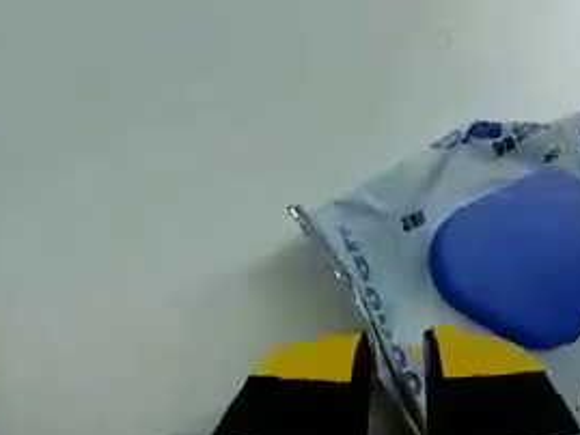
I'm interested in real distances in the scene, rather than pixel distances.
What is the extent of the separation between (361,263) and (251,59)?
0.330 feet

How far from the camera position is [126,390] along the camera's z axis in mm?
119

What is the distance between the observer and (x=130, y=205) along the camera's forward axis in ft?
0.47

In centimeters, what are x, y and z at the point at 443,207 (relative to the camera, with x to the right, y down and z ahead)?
(5.9, -0.3, 17.0)

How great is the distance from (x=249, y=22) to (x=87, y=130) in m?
0.09

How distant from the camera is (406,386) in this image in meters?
0.12

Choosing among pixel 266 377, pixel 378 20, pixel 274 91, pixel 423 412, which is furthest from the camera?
pixel 378 20

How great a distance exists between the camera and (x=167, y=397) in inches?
4.79

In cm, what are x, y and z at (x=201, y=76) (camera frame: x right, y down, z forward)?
(-3.7, -5.5, 17.5)

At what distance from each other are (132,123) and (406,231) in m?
0.11

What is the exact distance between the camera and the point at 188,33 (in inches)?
7.18

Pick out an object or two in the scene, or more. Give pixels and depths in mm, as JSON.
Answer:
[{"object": "flat blue-and-white plastic wipes pack", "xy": [529, 246], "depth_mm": 165}, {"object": "white desk", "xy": [171, 50], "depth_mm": 176}, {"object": "worktop", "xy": [128, 74], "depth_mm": 164}]

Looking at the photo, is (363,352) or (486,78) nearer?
(363,352)

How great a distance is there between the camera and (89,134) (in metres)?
0.15

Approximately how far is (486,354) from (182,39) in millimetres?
164

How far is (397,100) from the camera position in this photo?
202 mm

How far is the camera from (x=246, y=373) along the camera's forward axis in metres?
0.13
